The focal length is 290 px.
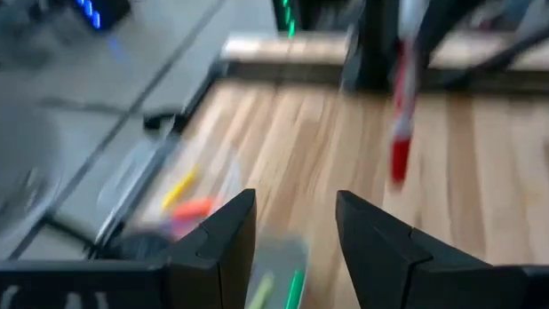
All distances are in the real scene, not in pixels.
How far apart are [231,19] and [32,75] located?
6.908 ft

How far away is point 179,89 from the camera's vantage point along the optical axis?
2.250 meters

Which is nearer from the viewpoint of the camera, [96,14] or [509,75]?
[509,75]

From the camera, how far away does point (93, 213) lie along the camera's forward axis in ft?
5.134

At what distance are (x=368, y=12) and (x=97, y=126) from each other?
7.420ft

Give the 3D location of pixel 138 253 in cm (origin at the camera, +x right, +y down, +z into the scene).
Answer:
(-20.3, 14.7, 42.5)

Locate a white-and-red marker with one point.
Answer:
(399, 109)

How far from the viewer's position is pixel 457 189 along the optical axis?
426mm

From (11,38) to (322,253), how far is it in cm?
432.0

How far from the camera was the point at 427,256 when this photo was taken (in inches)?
2.41

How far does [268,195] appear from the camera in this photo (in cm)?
48.0

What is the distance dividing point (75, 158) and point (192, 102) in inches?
70.56

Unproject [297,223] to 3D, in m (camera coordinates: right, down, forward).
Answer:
(0.035, 0.105, 0.441)

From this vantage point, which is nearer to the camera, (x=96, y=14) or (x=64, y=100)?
(x=64, y=100)

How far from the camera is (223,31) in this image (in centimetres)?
268.1

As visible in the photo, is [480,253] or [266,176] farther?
[266,176]

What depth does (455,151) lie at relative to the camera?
0.465 m

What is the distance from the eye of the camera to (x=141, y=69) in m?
2.544
